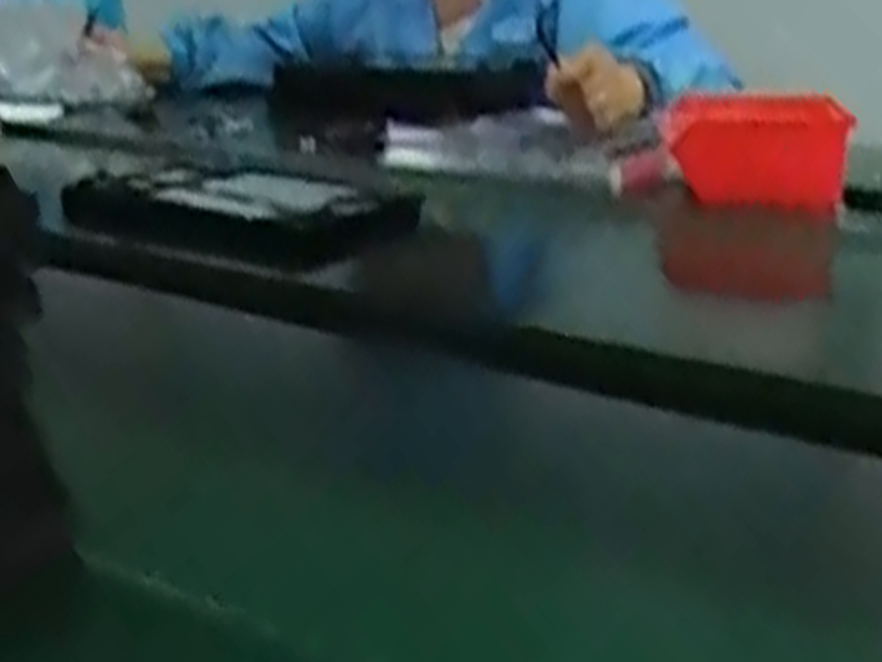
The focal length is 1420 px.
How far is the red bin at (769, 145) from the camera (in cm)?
103.7
